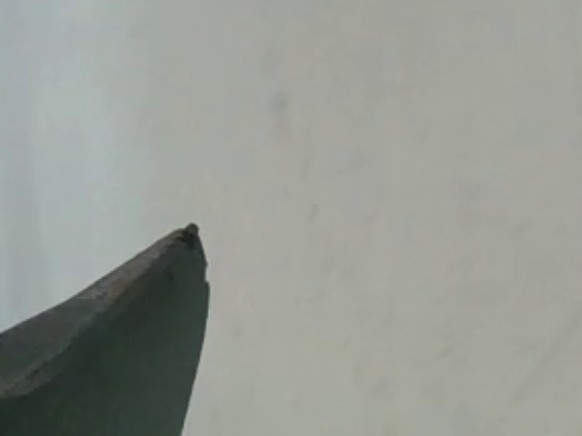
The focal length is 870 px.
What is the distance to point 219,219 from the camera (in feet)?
1.55

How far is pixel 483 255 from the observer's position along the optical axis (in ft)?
1.11

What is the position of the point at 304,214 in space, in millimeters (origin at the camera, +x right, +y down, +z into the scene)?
(8, -2, 419)

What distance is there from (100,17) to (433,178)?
27.4 centimetres

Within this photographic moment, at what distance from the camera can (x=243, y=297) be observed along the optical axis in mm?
467

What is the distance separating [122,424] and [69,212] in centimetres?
50.9

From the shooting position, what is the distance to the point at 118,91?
0.53 m

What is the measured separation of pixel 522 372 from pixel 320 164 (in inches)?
5.26

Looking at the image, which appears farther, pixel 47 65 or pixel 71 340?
pixel 47 65

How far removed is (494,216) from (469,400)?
3.14 inches

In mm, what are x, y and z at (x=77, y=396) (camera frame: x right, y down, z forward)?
(-22, 18, 96)

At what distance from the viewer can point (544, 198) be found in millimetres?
312

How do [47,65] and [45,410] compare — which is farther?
[47,65]

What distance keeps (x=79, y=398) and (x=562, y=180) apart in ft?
0.79

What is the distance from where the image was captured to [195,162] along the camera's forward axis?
482 mm

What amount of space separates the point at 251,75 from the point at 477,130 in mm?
142

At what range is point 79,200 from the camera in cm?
59.1

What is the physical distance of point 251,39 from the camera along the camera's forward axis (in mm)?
429

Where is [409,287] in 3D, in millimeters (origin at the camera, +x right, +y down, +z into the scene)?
(51, 29, 373)

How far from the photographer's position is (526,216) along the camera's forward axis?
1.047 ft
